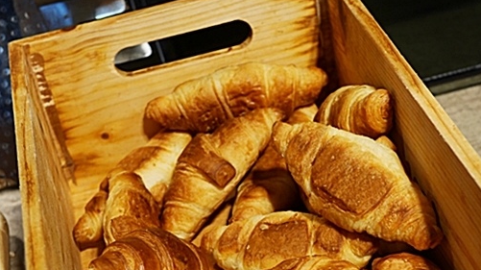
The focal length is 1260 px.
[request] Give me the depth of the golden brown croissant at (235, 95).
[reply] 84.9 cm
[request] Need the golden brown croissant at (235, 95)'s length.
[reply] 12.5 cm
